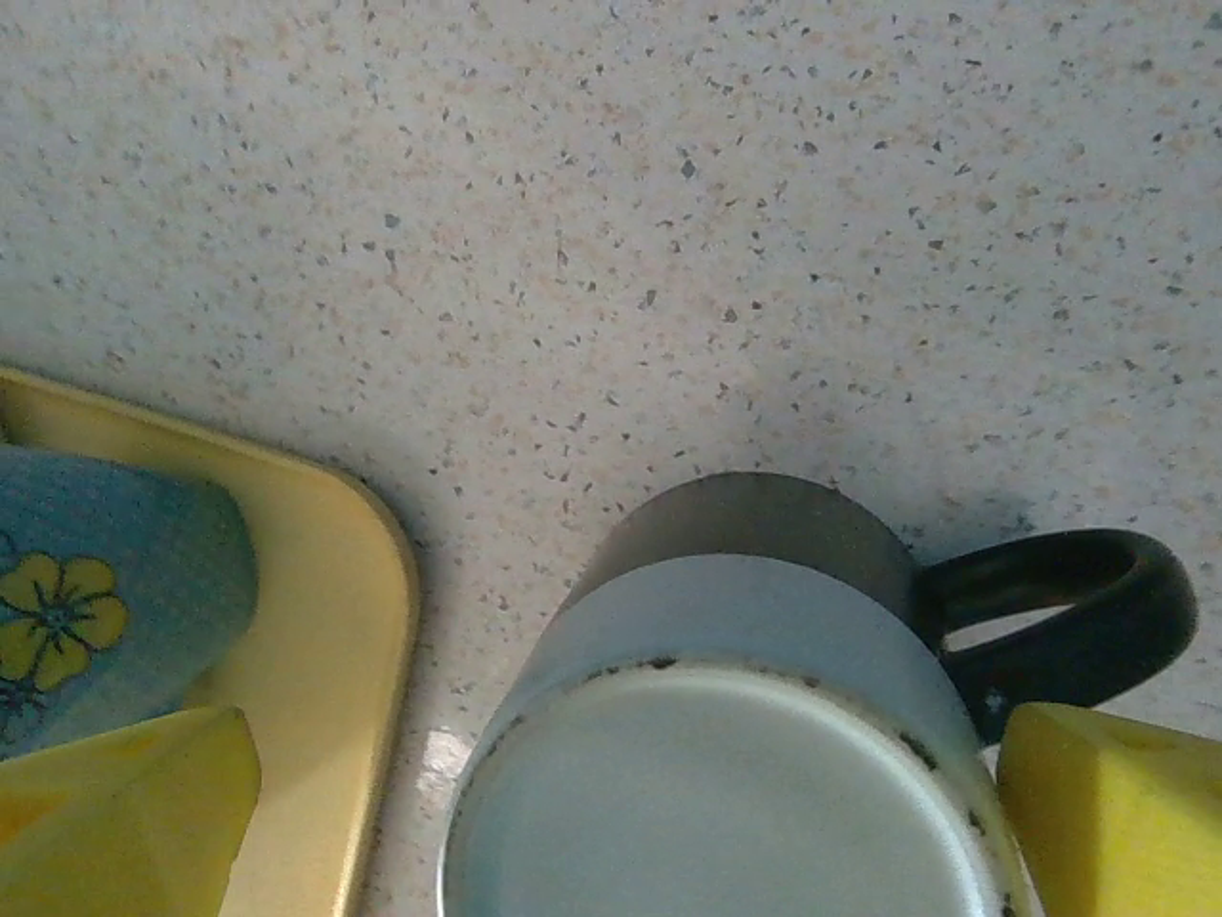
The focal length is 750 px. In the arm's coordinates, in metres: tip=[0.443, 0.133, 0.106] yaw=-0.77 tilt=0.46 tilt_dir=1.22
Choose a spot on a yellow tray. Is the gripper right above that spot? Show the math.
Yellow tray: at (316, 673)
Spot straight below the gripper: (624, 743)
Offset right in the picture ≈ -0.106 m
Offset up in the picture ≈ -0.026 m (measured in the arm's xy plane; from this camera angle, the point appears above the landing spot)
Picture right, in the arm's axes = (cos(yaw), sin(yaw)) = (cos(-0.77), sin(-0.77)) = (0.718, -0.696)
Picture up, in the arm's axes = (-sin(yaw), cos(yaw)) = (0.696, 0.718)
Move = offset right * picture right + offset up * picture up = -0.106 * (0.718, -0.696) + (-0.026) * (0.696, 0.718) = (-0.094, 0.055) m
Target = tip + move = (0.443, 0.133) + (-0.094, 0.055) = (0.349, 0.188) m
Length of the move = sqrt((-0.094)^2 + 0.055^2) = 0.109 m
Lined up (within 0.02 m)? 0.109 >= 0.02, so no
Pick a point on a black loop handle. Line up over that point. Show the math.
Black loop handle: at (1127, 621)
Spot straight below the gripper: (624, 743)
Offset right in the picture ≈ 0.069 m
Offset up in the picture ≈ 0.011 m
Picture right, in the arm's axes = (cos(yaw), sin(yaw)) = (cos(-0.77), sin(-0.77)) = (0.718, -0.696)
Picture up, in the arm's axes = (-sin(yaw), cos(yaw)) = (0.696, 0.718)
Move = offset right * picture right + offset up * picture up = 0.069 * (0.718, -0.696) + 0.011 * (0.696, 0.718) = (0.057, -0.040) m
Target = tip + move = (0.443, 0.133) + (0.057, -0.040) = (0.500, 0.093) m
Length of the move = sqrt(0.057^2 + (-0.040)^2) = 0.070 m
Lined up before moving (within 0.02 m)? 0.070 >= 0.02, so no
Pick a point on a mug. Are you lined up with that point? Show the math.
Mug: at (745, 726)
Spot straight below the gripper: (624, 743)
Offset right in the picture ≈ 0.015 m
Offset up in the picture ≈ 0.008 m
Picture right, in the arm's axes = (cos(yaw), sin(yaw)) = (cos(-0.77), sin(-0.77)) = (0.718, -0.696)
Picture up, in the arm's axes = (-sin(yaw), cos(yaw)) = (0.696, 0.718)
Move = offset right * picture right + offset up * picture up = 0.015 * (0.718, -0.696) + 0.008 * (0.696, 0.718) = (0.016, -0.005) m
Target = tip + move = (0.443, 0.133) + (0.016, -0.005) = (0.459, 0.128) m
Length of the move = sqrt(0.016^2 + (-0.005)^2) = 0.017 m
Lined up (within 0.02 m)? 0.017 < 0.02, so yes
